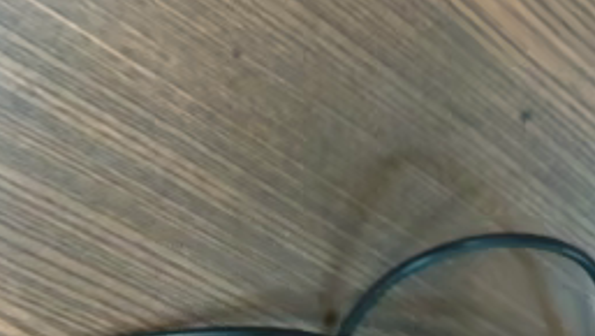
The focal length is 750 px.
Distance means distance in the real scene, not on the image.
[request] Distance from pixel <399, 17> to pixel <373, 142>?
[reply] I get 3.1 cm.
[request] Please tell me the depth of pixel <346, 70> as seen from the camera.
[reply] Looks like 18.3 cm.
[request] how far is pixel <56, 89> from pixel <397, 110> in real life
[reply] Straight line: 8.1 cm.
[request] Which is closer to where the photo was taken from, pixel <403, 172> or pixel <56, 89>?
[reply] Pixel <56, 89> is closest.
[request] Next, the distance between pixel <346, 70> and pixel <403, 172>.
[reply] My estimate is 3.1 cm.
[request] How far does pixel <304, 205> lie from the point of view of this shot?
[reply] It's 19.0 cm away.
[request] How far is pixel <373, 142> from me, looking through this camera?
[reply] 18.9 cm.
